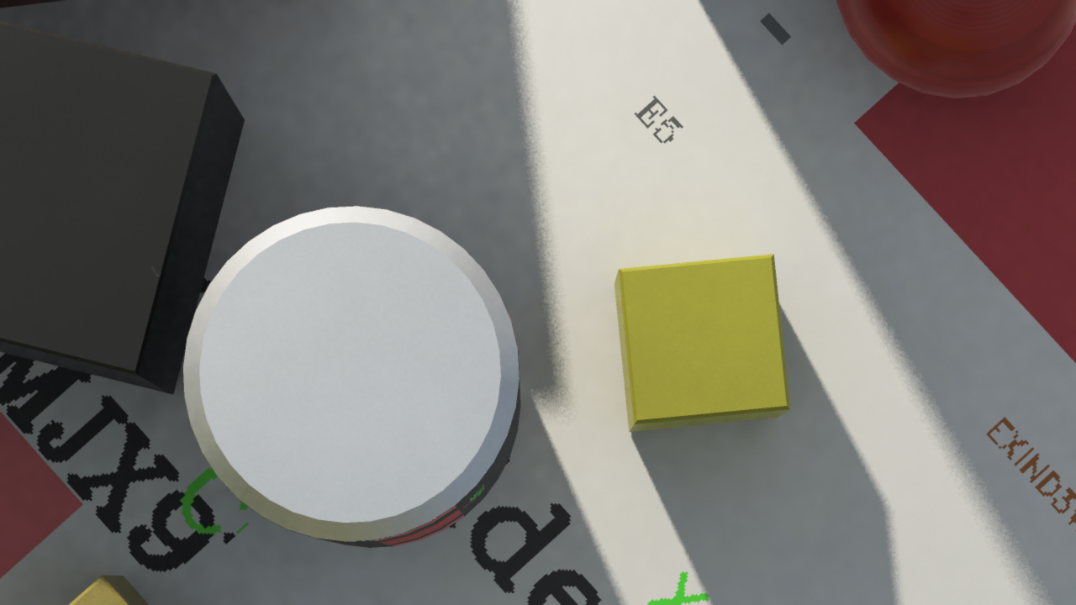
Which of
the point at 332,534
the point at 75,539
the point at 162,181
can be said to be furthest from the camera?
the point at 75,539

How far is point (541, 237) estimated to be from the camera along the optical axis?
761mm

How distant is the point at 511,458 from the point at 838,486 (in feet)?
0.275

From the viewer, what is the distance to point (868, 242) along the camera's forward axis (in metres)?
0.761

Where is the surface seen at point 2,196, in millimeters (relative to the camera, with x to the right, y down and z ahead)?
(-125, -25, 690)

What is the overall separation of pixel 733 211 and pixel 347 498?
163 millimetres

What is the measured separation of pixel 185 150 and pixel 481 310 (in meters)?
0.090

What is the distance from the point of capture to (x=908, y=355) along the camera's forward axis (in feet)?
2.489

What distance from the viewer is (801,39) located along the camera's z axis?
766 millimetres

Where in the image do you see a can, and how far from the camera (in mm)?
[354,377], 647 mm

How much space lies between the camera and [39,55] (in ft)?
2.275

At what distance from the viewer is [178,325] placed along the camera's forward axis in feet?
2.409

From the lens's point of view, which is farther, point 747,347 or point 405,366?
point 747,347

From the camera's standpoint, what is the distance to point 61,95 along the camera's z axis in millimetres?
692

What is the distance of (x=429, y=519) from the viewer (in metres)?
0.648

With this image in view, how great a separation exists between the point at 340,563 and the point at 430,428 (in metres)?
0.117

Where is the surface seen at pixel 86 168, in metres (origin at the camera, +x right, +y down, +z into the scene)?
(-0.105, -0.031, 0.691)

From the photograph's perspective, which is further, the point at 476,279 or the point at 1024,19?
the point at 1024,19
